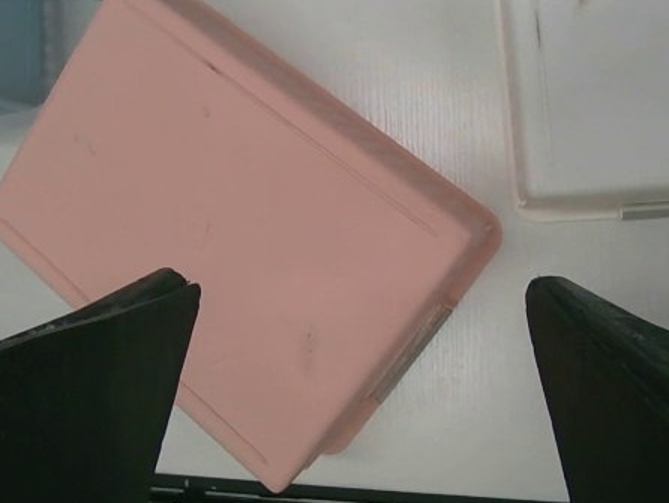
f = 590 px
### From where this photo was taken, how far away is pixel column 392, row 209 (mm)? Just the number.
312

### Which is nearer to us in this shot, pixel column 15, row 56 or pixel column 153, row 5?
pixel column 153, row 5

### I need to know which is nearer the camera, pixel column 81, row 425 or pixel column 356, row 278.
pixel column 81, row 425

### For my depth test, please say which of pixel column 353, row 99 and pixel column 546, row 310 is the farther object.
pixel column 353, row 99

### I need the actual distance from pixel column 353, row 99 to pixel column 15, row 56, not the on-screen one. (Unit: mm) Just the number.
249

